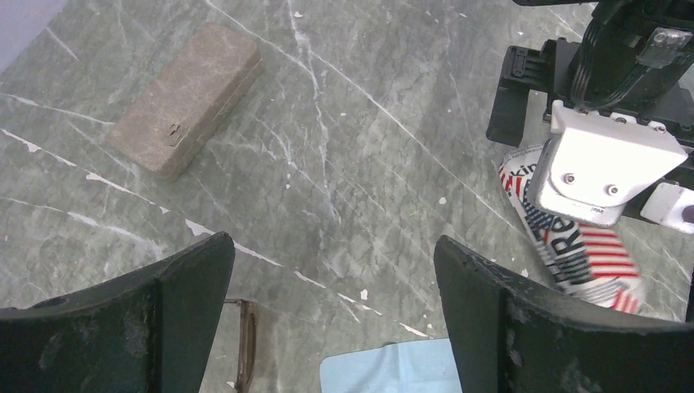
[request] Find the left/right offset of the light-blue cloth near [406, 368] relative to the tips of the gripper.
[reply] It comes to 5.5 centimetres to the right.
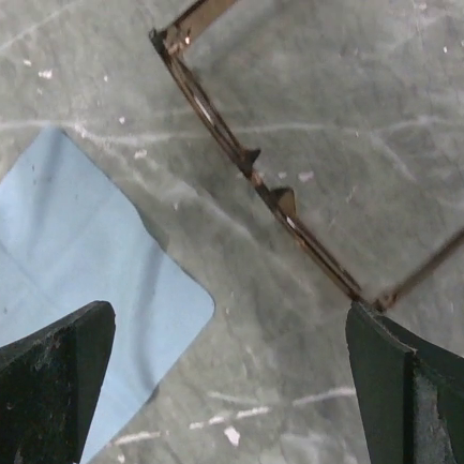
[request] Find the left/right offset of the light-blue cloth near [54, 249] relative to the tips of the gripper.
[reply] It comes to 9.5 centimetres to the left.
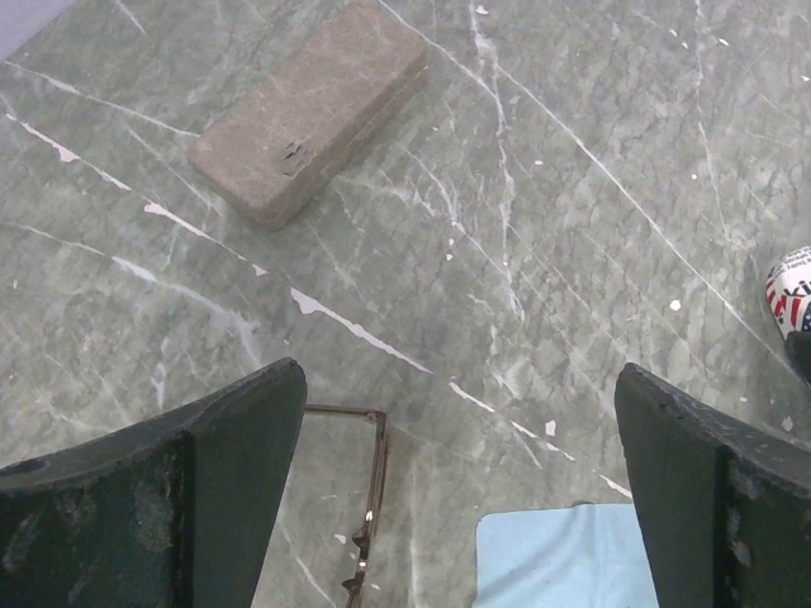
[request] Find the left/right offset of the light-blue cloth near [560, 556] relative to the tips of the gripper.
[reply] It comes to 5.0 centimetres to the right.
